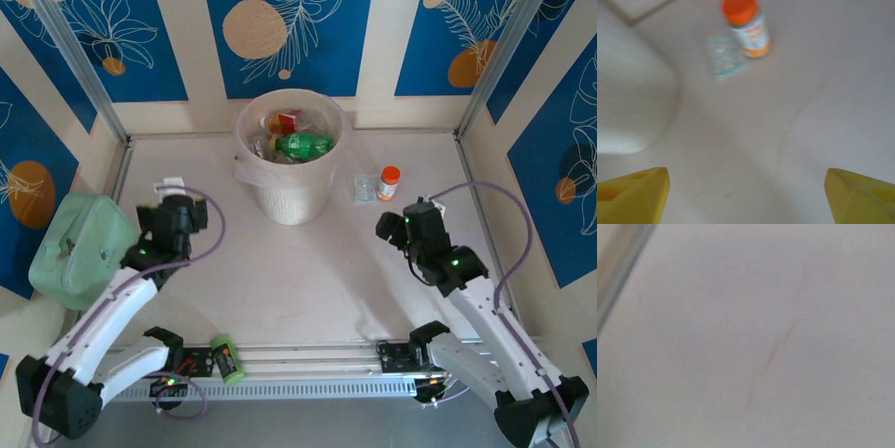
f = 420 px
### Is it more than 20 cm from the camera to the point at <617, 390>?
[A] No
[B] Yes
[B] Yes

### Range to the point at <782, 344>?
[A] 19.2 cm
[B] 38.9 cm
[B] 38.9 cm

### Range to the point at <709, 391>?
[A] 37.5 cm
[B] 137.8 cm
[C] 71.9 cm
[D] 19.6 cm
[A] 37.5 cm

### depth of the point at <850, 350>
[A] 66.8 cm
[B] 218.2 cm
[C] 36.9 cm
[D] 120.7 cm
[C] 36.9 cm

### What depth would a depth sensor at the camera report for the point at <758, 431>?
[A] 22.6 cm
[B] 34.2 cm
[C] 78.7 cm
[D] 51.9 cm
[B] 34.2 cm

### Tell me how far it is between the point at <709, 391> and the point at <690, 404>.
2.0 cm.

### Tell me if the point at <859, 319> is beyond 20 cm from the camera.
[A] Yes
[B] No
[A] Yes

### More than 20 cm between the camera and the point at <690, 404>?
[A] Yes
[B] No
[A] Yes

